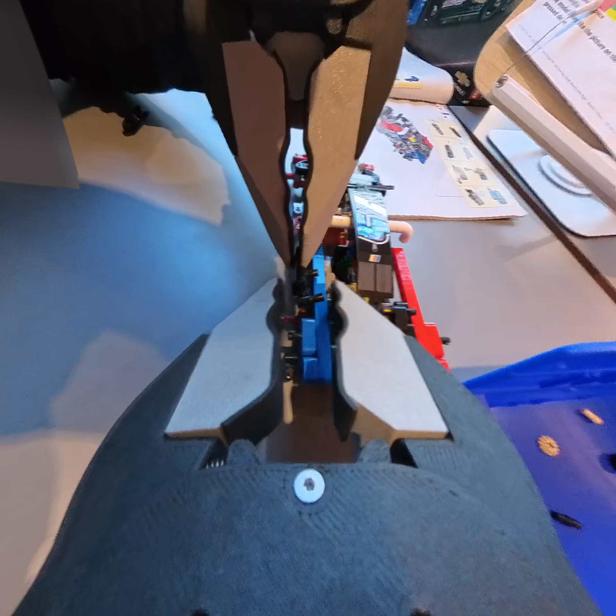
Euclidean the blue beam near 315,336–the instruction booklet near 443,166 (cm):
32.9
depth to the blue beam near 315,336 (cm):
14.9
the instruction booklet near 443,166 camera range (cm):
34.1
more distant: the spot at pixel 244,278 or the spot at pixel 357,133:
spot at pixel 244,278
